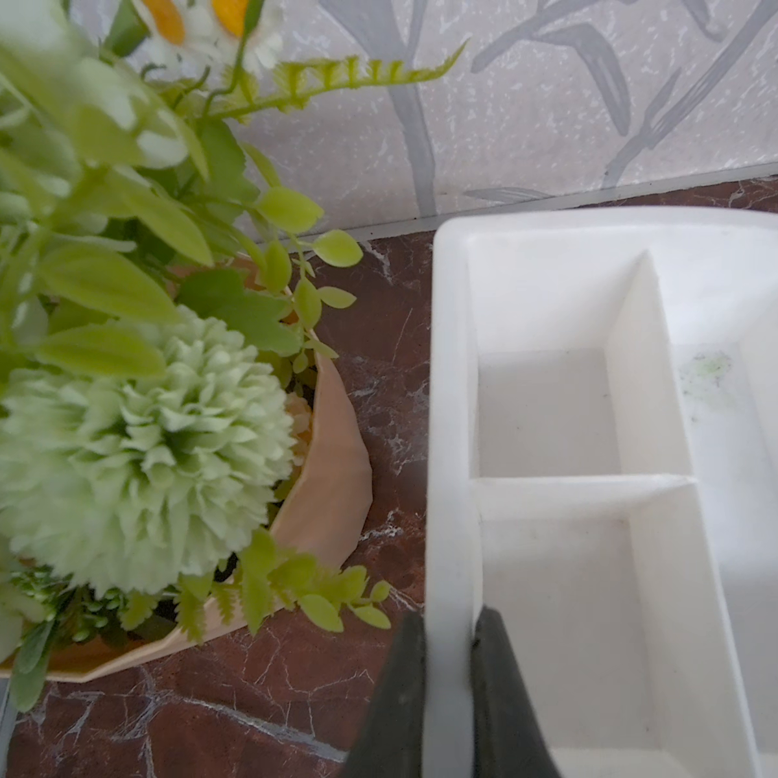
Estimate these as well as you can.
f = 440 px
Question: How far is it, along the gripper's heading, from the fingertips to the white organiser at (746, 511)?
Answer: To be level with the white organiser at (746, 511), the gripper must still advance 2.0 inches.

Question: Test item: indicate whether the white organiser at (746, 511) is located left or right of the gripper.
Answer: To grasp the white organiser at (746, 511), the jaws have to slide right.

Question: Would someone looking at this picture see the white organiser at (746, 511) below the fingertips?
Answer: No.

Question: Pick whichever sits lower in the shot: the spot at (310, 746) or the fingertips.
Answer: The spot at (310, 746) is lower in the shot.

